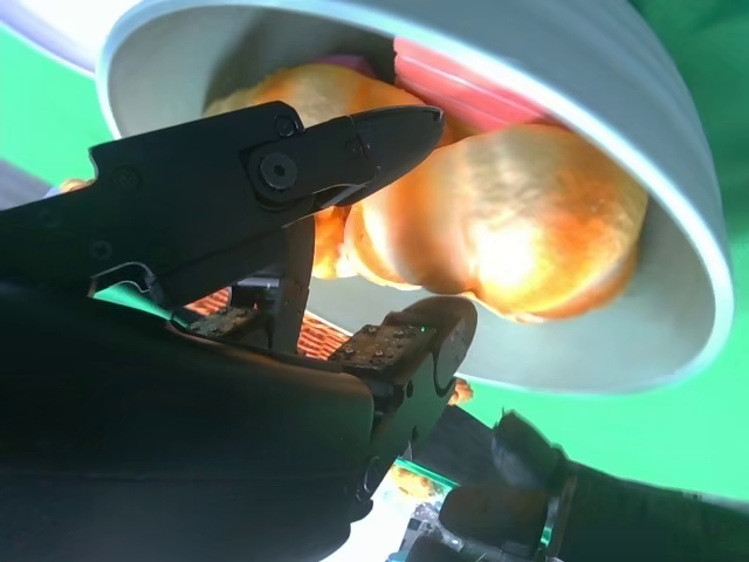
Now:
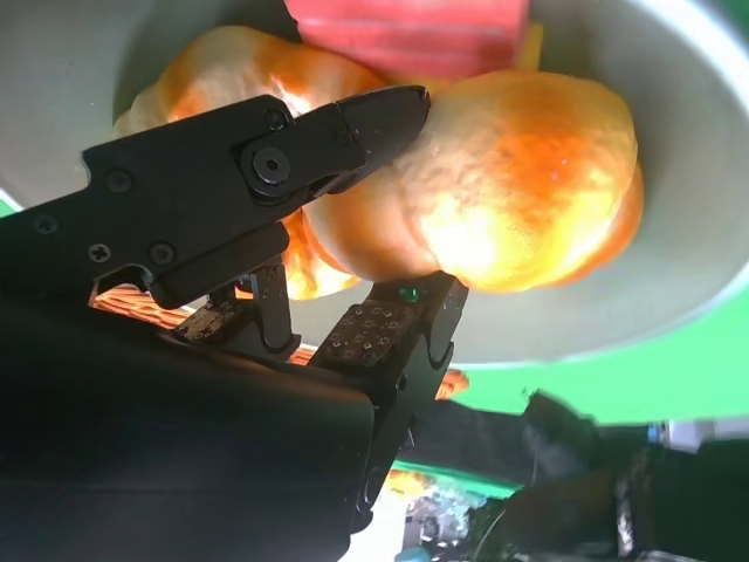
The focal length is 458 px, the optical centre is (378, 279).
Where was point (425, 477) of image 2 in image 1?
[432, 484]
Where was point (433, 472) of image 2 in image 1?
[441, 481]
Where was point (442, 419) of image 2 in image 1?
[462, 434]
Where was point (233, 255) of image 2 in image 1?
on the gripper
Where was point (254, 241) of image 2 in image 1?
on the gripper
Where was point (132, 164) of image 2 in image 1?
on the gripper
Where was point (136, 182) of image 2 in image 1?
on the gripper
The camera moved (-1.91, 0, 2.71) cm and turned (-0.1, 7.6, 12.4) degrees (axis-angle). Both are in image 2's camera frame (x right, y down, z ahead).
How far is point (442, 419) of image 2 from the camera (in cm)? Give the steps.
Same point in image 1: (462, 434)
Lens distortion: small
Corrected for the turn = (462, 434) rotated by (0.1, -7.6, -12.4) degrees = (431, 415)
Shift in x = 431 - 442 = -11 px
Pixels from centre = 431 - 378 = 53 px
Depth = (focal length · move right - pixels from centre · move ahead) / shift = (458 · (-1.91) - 53 · 2.71) / (-11) = (-874.78 - 143.63) / (-11) = -1018.41 / (-11) = 92.6 cm
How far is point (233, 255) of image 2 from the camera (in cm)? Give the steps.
Same point in image 1: it moves with the camera, so can't triangulate
Estimated depth ≈ 8.0 cm
